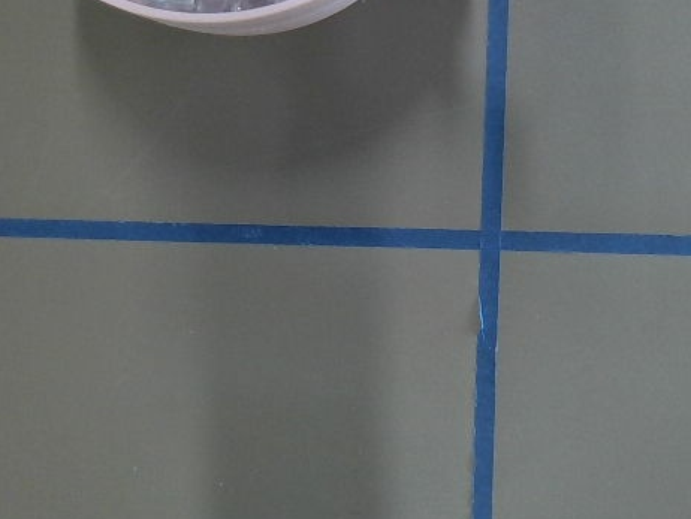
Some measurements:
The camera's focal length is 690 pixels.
Is pixel (549, 329) nearer than 40 centimetres to the camera or not?
a: Yes
b: No
a
Does pixel (274, 12) or pixel (108, 68) sit farther from the camera?
a: pixel (108, 68)
b: pixel (274, 12)
a
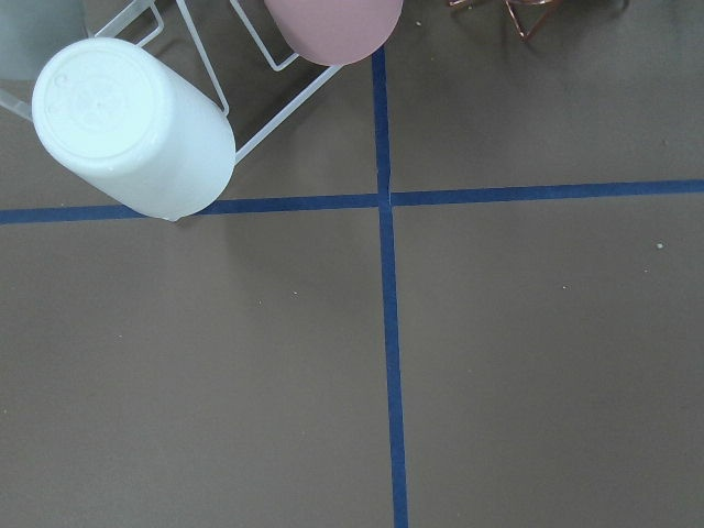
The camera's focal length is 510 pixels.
Is pixel (691, 24) nearer than 23 centimetres to the camera or not?
a: No
b: Yes
a
